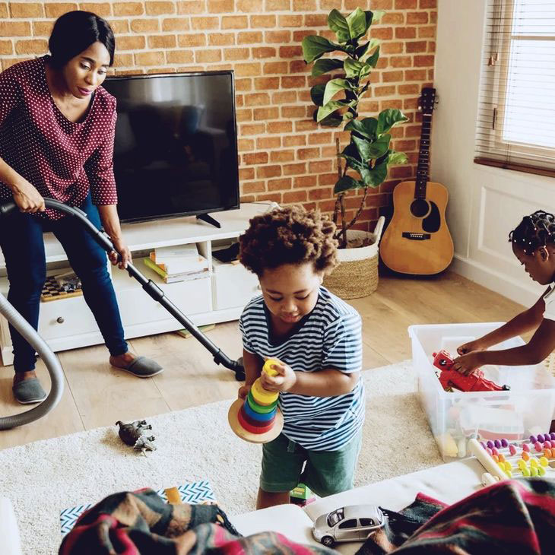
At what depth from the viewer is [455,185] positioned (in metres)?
4.02

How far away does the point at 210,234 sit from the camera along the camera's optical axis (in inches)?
129

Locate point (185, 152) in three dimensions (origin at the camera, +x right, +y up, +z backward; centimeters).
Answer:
(-44, 60, -328)

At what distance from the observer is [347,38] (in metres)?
3.49

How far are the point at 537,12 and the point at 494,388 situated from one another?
2056 millimetres

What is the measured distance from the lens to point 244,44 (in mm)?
3553

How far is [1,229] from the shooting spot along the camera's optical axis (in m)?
2.58

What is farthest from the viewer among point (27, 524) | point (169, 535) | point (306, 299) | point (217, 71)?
point (217, 71)

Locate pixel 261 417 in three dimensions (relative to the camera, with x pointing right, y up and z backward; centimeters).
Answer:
(-3, -28, -138)

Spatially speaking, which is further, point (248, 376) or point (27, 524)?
point (27, 524)

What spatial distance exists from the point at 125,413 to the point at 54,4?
6.19ft

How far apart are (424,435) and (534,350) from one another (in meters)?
0.56

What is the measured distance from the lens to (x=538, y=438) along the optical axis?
193cm

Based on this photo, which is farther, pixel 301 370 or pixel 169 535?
pixel 301 370

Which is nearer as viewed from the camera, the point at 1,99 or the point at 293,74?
the point at 1,99

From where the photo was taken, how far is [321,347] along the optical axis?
59.6 inches

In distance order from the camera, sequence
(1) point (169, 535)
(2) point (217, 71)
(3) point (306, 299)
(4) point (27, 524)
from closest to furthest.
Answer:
(1) point (169, 535), (3) point (306, 299), (4) point (27, 524), (2) point (217, 71)

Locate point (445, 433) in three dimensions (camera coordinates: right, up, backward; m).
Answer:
(0.58, -0.54, -2.35)

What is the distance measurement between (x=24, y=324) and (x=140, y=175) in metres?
1.22

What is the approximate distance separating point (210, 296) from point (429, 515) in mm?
2171

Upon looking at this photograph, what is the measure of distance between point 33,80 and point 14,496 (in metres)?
1.41

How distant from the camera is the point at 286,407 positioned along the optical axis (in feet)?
5.32

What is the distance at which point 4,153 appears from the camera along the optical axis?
8.28ft
